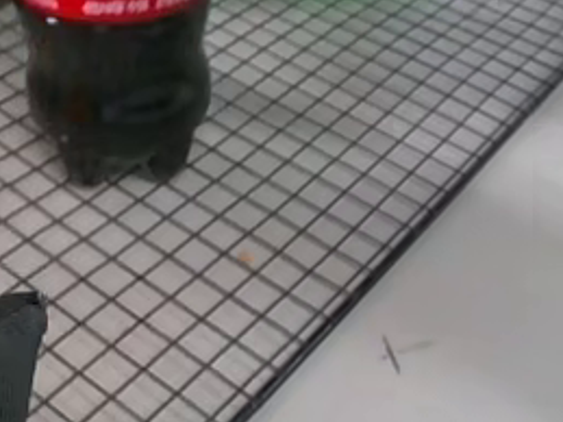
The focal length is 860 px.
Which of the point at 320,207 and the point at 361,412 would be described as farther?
the point at 320,207

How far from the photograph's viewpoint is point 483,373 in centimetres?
25.4

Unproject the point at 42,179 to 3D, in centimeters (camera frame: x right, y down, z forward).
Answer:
(-8.2, -1.1, 29.2)

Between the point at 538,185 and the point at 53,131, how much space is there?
0.570 feet

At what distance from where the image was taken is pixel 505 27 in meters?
0.398

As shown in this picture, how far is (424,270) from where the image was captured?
0.282m

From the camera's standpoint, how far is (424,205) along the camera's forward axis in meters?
0.305

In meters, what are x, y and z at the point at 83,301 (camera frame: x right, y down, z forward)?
(-0.060, 0.027, 0.258)

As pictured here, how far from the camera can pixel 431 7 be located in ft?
1.322

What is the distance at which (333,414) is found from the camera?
0.782 feet

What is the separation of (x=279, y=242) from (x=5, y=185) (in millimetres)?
94

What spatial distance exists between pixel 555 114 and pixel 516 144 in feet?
0.099

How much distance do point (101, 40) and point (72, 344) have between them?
0.289ft

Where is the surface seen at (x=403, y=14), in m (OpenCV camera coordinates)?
(0.055, -0.090, 0.397)

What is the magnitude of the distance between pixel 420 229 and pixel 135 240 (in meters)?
0.095

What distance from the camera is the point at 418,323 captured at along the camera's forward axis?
265mm

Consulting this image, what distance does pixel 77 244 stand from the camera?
0.273m

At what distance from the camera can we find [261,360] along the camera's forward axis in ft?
0.819

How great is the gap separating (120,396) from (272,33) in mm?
192
